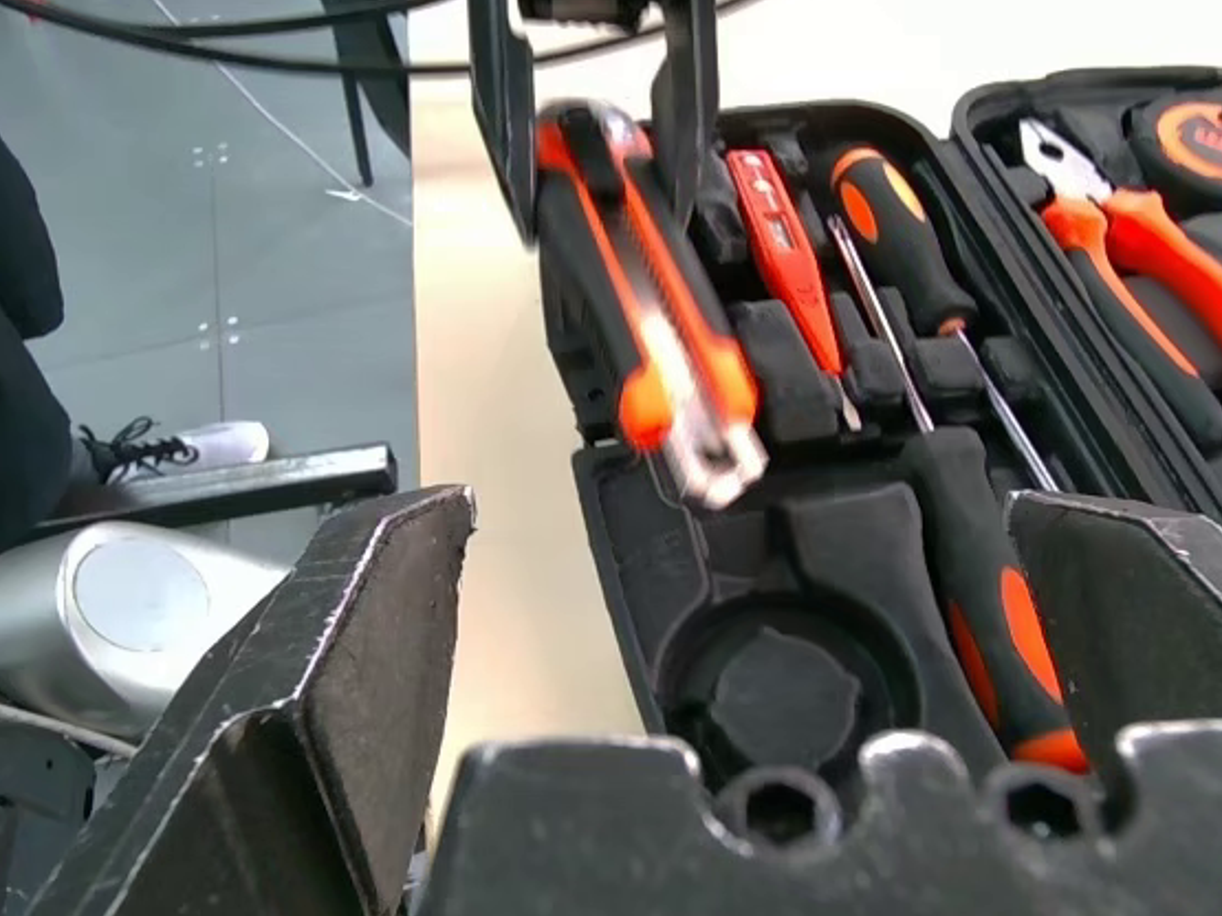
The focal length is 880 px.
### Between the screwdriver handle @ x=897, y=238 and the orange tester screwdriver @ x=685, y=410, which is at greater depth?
the screwdriver handle

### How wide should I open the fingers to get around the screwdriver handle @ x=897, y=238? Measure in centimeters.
2.3 centimeters

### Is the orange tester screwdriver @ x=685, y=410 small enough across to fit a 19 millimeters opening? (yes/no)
no

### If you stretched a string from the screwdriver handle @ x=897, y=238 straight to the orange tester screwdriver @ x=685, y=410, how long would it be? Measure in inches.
4.5 inches

